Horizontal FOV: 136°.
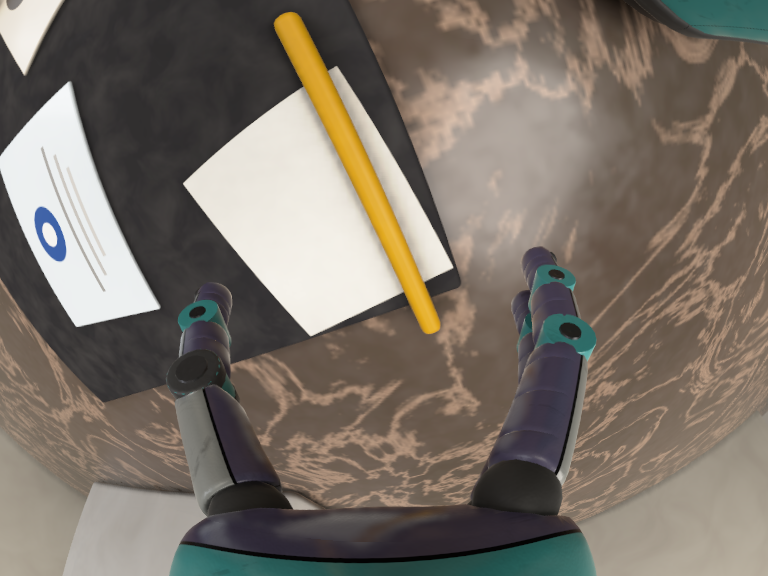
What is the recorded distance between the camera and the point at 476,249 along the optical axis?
1.081 ft

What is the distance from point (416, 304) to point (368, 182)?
0.132m

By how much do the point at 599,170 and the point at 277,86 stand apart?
327 mm

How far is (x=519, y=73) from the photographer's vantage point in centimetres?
22.9

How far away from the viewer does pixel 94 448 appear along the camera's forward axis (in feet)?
2.159

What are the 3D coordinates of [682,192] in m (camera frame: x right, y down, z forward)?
(0.394, -0.126, 0.285)

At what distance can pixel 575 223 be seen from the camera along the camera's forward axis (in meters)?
0.314

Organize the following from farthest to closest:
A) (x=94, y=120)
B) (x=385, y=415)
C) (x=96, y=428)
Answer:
(x=96, y=428)
(x=385, y=415)
(x=94, y=120)

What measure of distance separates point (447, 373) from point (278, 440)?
34.0 centimetres

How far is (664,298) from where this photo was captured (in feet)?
1.255

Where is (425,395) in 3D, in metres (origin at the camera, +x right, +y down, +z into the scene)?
(0.062, 0.160, 0.461)

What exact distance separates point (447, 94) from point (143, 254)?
0.360 m

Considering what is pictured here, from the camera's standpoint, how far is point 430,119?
256mm

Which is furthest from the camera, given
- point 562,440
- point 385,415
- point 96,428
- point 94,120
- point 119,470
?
point 119,470

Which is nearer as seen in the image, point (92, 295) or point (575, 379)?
point (575, 379)

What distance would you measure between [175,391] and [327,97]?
224 mm

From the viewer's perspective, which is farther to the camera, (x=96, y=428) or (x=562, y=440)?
(x=96, y=428)

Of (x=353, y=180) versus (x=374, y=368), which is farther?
(x=374, y=368)

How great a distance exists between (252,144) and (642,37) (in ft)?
1.366

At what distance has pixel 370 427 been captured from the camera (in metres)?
0.505

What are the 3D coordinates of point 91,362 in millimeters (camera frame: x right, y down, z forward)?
(-526, 134, 403)

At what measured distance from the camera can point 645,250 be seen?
33.4 cm

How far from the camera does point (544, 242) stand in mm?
326
